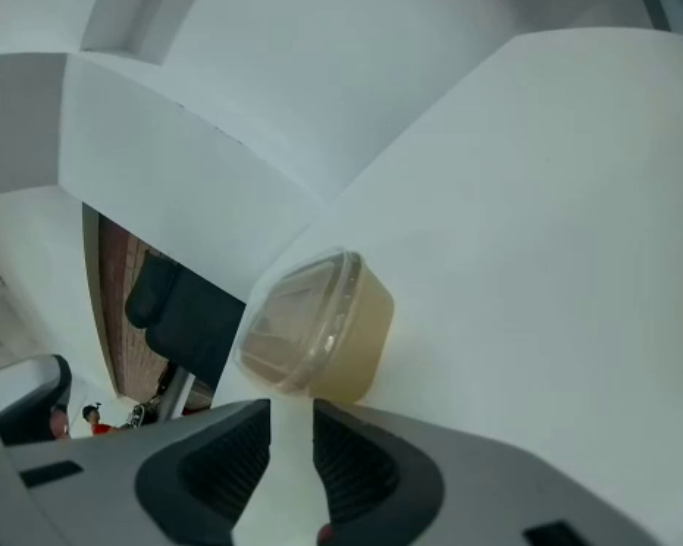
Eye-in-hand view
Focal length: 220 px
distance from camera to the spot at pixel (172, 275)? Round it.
~0.67 m
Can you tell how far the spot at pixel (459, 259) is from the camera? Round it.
~0.16 m
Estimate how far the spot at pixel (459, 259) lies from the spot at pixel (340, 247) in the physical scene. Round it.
~0.18 m
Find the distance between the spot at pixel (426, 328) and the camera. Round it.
~0.14 m
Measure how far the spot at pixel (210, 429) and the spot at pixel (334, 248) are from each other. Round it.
~0.28 m
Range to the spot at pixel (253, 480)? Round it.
~0.07 m
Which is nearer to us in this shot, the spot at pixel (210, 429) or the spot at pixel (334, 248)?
the spot at pixel (210, 429)
